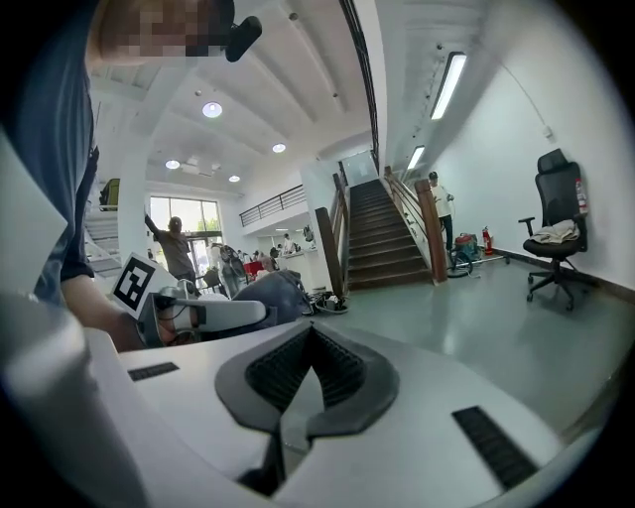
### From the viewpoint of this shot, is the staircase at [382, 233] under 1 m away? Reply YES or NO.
NO.

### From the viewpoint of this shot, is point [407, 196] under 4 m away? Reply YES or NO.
YES.

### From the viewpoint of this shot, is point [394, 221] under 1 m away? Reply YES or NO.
NO.

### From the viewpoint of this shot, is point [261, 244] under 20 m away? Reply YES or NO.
YES.

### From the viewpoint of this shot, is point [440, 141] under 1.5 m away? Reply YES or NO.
NO.

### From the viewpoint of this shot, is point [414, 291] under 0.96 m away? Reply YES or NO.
NO.

